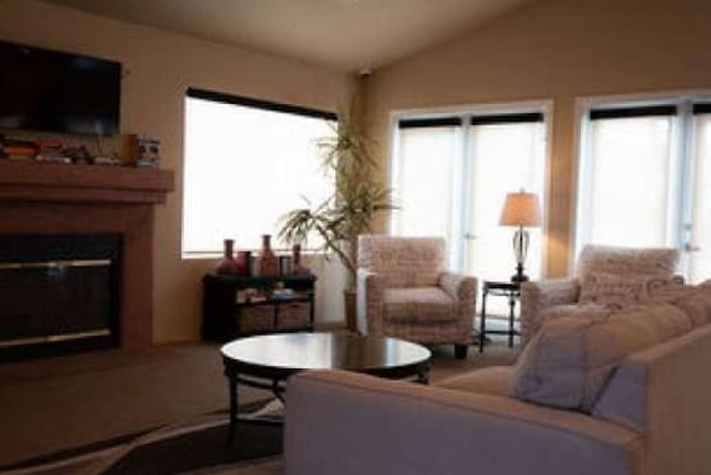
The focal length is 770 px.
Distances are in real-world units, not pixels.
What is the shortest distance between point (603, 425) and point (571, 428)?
0.27 ft

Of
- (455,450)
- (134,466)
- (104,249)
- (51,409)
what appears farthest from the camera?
(104,249)

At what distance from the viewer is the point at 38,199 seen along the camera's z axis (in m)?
4.92

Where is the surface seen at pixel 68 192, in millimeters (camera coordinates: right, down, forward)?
(-1865, -291, 5030)

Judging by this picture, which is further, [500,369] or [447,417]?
[500,369]

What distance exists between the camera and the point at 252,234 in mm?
6617

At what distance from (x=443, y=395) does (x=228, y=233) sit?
15.5 ft

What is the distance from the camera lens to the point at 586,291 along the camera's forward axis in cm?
551

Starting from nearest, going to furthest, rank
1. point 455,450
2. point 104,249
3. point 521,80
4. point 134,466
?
1. point 455,450
2. point 134,466
3. point 104,249
4. point 521,80

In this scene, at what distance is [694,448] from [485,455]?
72 cm

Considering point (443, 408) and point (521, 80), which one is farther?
point (521, 80)

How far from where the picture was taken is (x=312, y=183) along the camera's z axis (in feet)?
23.6

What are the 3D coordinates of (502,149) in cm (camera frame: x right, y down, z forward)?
(130, -78, 677)

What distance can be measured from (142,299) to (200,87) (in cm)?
172

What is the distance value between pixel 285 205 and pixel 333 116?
100cm

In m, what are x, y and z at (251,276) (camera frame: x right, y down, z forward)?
(-0.82, 0.31, 6.10)

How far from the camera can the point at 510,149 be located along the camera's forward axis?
6.73 m

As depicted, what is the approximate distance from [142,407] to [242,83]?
3.21 m

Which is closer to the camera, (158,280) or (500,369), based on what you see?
(500,369)

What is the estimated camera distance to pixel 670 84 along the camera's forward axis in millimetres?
5796

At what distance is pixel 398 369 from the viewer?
3252 millimetres

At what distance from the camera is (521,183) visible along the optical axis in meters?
6.68

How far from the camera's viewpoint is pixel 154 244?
19.1 ft
